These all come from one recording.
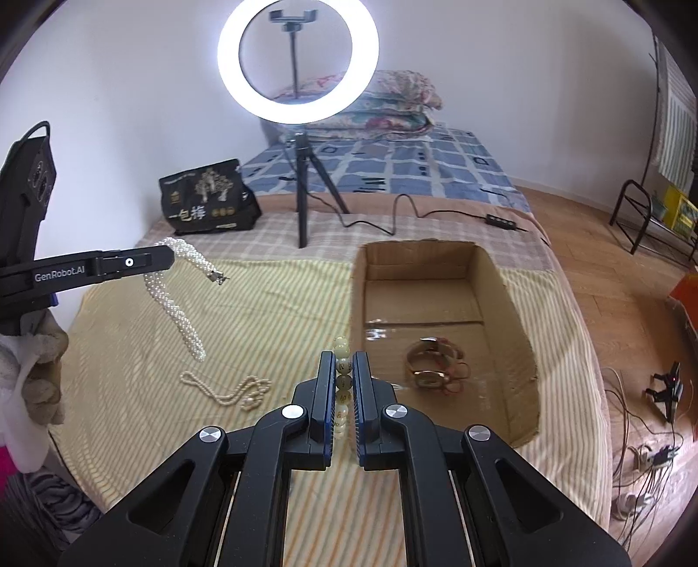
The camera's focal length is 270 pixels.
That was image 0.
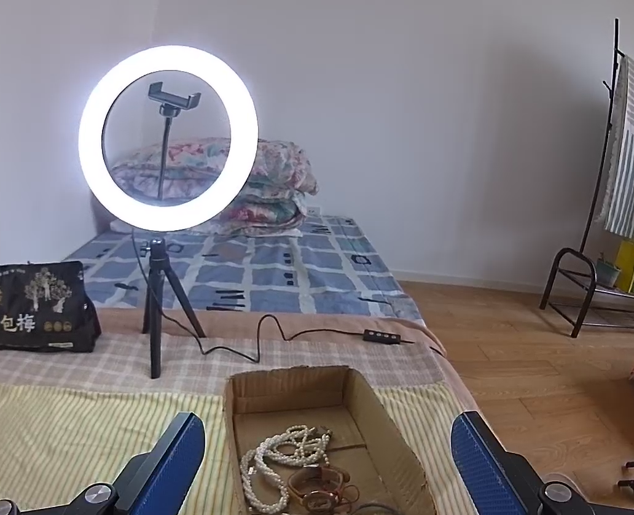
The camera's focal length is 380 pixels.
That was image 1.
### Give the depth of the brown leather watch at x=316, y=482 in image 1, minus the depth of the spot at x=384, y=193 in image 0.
-234 mm

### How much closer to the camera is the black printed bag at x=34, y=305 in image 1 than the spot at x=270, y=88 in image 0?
508 mm

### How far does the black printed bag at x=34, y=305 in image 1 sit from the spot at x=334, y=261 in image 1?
approximately 841 mm

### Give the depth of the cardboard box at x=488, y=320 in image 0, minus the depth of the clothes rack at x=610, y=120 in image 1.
-1049 mm

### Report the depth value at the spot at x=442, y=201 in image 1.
approximately 1828 mm

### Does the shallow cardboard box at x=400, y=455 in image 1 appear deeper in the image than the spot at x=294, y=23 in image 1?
no

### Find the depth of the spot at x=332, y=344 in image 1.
approximately 644 mm

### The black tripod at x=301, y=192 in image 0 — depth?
approximately 445 mm

